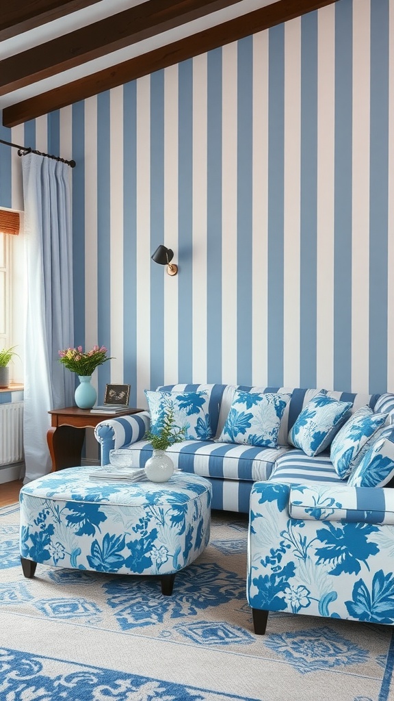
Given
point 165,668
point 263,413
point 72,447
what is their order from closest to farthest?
point 165,668
point 263,413
point 72,447

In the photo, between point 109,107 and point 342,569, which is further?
point 109,107

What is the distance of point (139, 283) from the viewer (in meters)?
5.34

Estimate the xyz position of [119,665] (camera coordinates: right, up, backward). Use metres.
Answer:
(-0.27, -1.11, -2.34)

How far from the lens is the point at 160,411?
4562 mm

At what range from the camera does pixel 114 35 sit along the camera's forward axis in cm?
436

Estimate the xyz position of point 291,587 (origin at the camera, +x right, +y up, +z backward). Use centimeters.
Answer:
(36, -91, -254)

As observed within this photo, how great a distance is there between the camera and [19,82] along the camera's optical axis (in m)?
4.62

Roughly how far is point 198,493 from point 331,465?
0.94m

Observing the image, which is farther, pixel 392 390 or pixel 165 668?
pixel 392 390

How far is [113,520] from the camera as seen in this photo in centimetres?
296

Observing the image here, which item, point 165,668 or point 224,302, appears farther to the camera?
point 224,302

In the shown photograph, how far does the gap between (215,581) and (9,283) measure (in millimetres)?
3315

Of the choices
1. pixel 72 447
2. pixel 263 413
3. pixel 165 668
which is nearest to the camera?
pixel 165 668

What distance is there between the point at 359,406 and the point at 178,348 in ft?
4.97

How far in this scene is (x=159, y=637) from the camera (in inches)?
101

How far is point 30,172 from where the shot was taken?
17.0 feet

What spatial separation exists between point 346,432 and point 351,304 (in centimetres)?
134

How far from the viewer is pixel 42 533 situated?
3.07 m

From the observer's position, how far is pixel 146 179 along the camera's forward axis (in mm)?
5289

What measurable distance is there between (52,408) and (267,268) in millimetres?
2040

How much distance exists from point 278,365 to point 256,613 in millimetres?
2424

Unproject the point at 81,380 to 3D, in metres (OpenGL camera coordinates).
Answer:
(-0.89, -0.24, -5.14)
